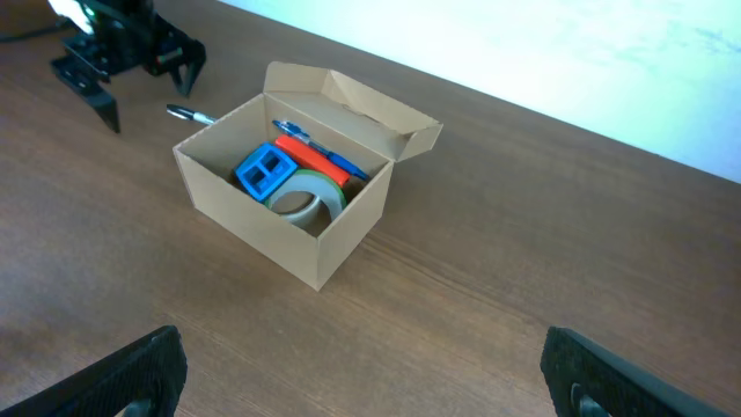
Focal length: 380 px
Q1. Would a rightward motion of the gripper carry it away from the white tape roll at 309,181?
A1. yes

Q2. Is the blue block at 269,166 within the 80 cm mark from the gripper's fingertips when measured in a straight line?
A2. yes

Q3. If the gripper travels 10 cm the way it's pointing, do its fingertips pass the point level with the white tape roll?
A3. no

